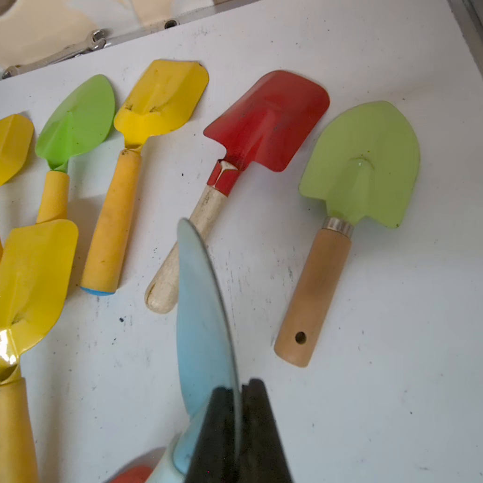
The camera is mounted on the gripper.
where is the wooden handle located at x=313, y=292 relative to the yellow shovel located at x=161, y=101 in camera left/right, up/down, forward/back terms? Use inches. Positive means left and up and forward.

(-4.2, -5.2, -2.4)

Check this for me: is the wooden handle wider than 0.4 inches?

Yep

